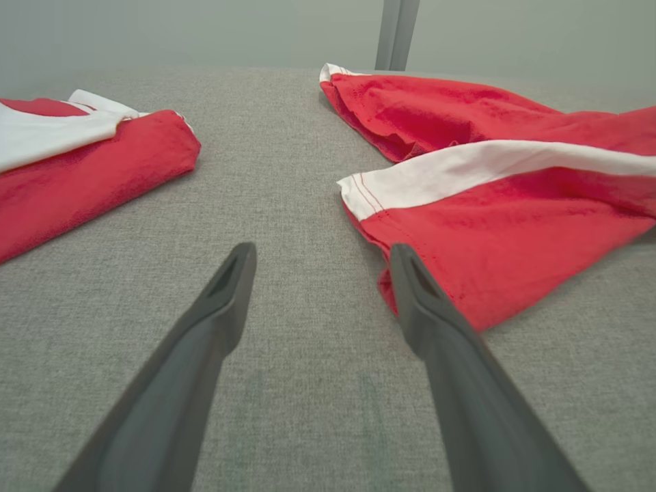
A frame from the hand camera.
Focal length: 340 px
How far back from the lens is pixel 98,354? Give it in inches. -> ~5.7 inches
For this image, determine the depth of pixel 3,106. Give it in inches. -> ~8.1 inches
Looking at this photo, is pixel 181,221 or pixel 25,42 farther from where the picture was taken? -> Pixel 25,42
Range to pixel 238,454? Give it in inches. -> ~5.1 inches
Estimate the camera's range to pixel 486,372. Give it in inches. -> ~2.6 inches
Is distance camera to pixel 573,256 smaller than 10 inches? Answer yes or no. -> Yes
